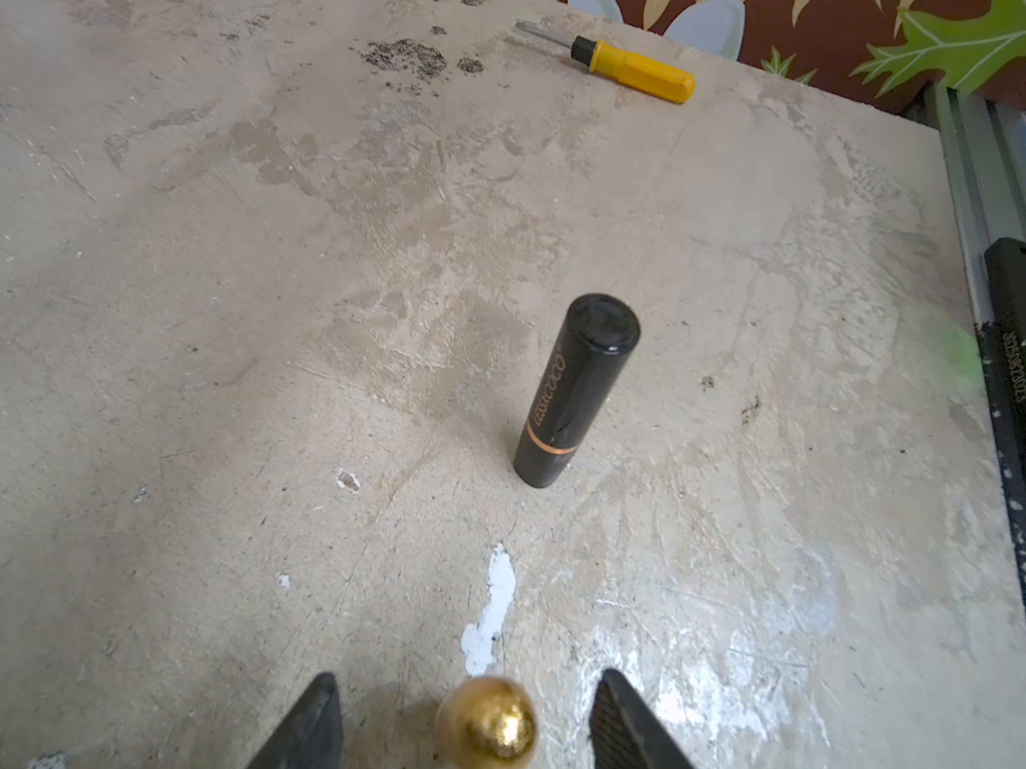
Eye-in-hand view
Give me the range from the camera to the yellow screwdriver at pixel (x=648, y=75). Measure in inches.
13.6 in
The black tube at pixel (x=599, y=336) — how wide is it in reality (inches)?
0.7 in
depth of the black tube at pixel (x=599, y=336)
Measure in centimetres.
12.7 cm
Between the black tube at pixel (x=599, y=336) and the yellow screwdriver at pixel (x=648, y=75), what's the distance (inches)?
12.2 in
